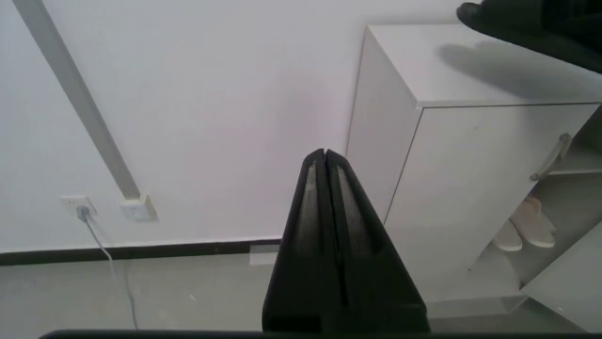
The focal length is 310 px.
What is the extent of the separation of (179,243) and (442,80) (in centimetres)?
97.2

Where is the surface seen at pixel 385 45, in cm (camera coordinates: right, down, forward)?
(14.3, -21.6, 52.2)

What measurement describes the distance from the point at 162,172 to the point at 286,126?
368 millimetres

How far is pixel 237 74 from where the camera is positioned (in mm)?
664

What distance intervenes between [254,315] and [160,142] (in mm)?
612

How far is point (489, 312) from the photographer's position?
1.006 metres

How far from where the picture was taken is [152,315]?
98.7cm

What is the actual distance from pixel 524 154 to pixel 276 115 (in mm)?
497

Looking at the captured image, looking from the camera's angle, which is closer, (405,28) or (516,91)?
(516,91)

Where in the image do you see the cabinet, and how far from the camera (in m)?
(451, 179), 0.495 m

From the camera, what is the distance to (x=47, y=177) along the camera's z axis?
0.832 metres

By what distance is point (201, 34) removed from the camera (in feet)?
1.970

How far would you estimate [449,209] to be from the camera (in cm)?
55.7

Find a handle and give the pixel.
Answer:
(562, 154)

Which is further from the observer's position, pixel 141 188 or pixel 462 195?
pixel 141 188

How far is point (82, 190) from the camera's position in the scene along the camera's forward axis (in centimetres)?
87.2

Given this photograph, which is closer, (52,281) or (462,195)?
(462,195)

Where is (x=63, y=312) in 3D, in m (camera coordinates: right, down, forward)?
(-0.765, 0.449, 0.989)

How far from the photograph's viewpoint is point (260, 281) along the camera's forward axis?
1068 millimetres
